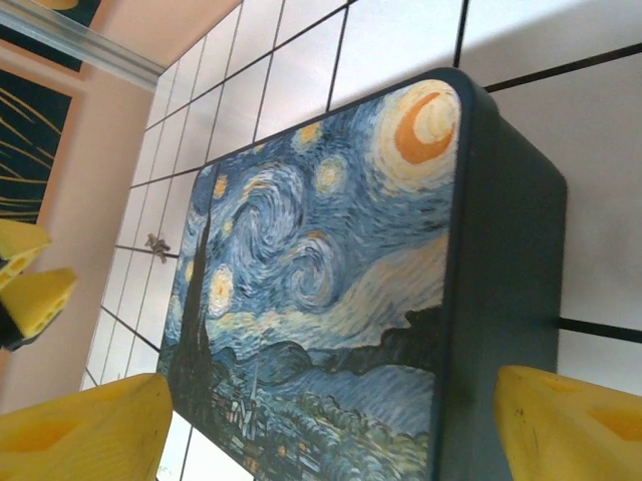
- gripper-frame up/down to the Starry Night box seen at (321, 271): up: 0.009 m
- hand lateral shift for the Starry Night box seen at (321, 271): left: 0.002 m
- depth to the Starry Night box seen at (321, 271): 0.126 m
